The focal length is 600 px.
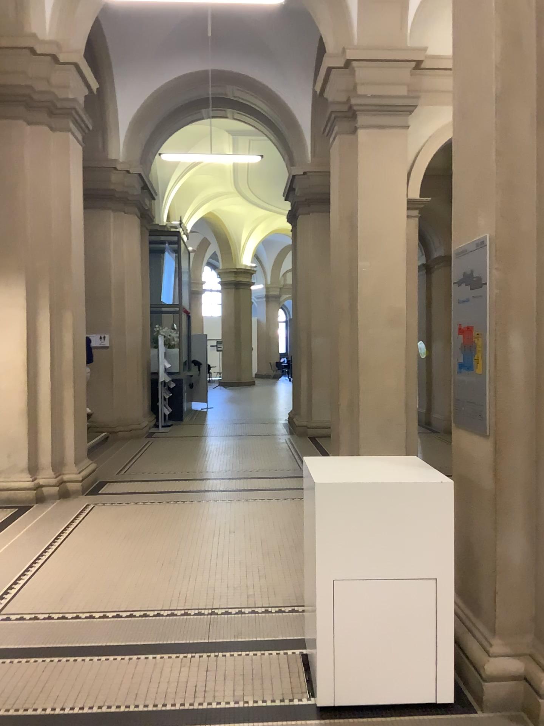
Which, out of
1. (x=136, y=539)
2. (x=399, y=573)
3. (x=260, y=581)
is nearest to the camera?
(x=399, y=573)

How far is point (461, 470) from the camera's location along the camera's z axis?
306cm

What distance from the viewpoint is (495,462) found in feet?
8.82

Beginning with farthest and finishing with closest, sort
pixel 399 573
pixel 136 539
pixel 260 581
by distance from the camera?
pixel 136 539 → pixel 260 581 → pixel 399 573

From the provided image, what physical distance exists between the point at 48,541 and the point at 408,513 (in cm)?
322

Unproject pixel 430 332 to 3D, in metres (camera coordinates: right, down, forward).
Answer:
(0.88, -0.13, 3.33)

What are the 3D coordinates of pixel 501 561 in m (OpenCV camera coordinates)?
(1.02, 0.91, 2.67)

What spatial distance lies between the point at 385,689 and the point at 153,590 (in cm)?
179

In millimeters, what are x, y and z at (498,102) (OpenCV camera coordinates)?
(1020, -1132, 2701)

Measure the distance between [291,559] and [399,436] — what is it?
165 cm

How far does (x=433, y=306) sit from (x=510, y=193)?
82 cm

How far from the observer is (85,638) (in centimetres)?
326

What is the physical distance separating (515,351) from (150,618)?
2.51 m

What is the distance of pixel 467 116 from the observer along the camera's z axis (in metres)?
2.94

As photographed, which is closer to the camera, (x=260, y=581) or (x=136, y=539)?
(x=260, y=581)

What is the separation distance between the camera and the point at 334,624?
2.59 m

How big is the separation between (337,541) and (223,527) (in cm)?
256

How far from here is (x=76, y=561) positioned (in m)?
4.32

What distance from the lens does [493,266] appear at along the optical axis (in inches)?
105

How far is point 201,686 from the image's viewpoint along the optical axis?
9.16 ft

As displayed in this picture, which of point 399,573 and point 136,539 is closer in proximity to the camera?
point 399,573

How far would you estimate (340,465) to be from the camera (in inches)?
109
